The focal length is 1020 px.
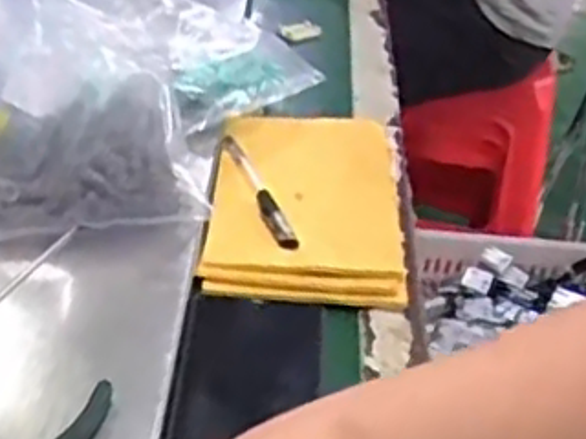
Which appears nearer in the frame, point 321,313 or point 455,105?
point 321,313

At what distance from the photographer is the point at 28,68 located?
70.3 centimetres

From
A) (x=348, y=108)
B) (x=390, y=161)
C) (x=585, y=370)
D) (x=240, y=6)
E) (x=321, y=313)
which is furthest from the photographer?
(x=240, y=6)

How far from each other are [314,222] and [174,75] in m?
0.17

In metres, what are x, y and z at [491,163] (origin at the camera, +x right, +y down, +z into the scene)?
(0.331, -0.093, 1.709)

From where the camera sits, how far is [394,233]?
2.284 feet

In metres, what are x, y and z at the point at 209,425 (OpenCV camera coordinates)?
(-0.042, 0.103, 0.512)

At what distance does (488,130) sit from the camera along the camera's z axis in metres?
1.67

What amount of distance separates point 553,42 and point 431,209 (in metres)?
0.53

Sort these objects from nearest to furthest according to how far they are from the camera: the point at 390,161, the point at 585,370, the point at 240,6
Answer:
the point at 585,370 → the point at 390,161 → the point at 240,6

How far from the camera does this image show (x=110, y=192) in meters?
0.64

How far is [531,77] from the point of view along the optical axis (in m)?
1.68

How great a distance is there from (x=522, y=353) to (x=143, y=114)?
0.38 meters

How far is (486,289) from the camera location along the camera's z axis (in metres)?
1.47

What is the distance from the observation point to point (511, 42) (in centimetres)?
157.6

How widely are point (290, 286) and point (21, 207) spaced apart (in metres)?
0.17

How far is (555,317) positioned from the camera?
0.35m

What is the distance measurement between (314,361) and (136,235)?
0.14 m

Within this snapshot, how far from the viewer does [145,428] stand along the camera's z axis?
0.50 metres

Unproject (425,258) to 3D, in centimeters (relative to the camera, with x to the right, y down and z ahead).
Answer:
(21.3, 6.3, 164.7)

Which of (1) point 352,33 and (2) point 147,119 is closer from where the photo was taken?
(2) point 147,119

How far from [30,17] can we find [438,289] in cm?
97.1
